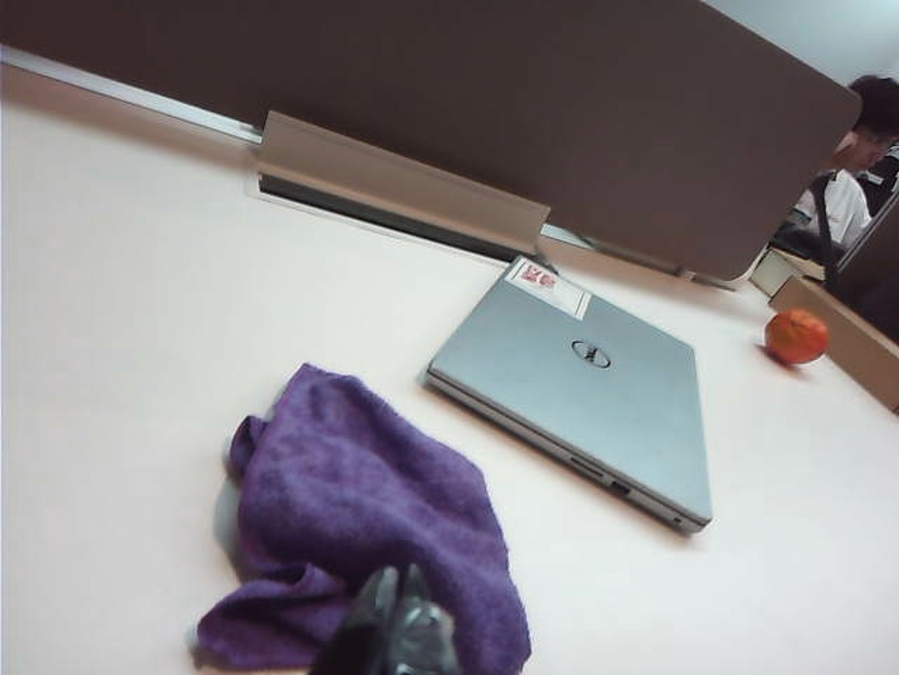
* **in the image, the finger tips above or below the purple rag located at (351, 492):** Below.
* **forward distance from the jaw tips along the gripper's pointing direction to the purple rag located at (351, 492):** 16.7 cm.
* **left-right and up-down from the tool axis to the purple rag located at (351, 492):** Left by 4.5 cm, down by 13.3 cm.
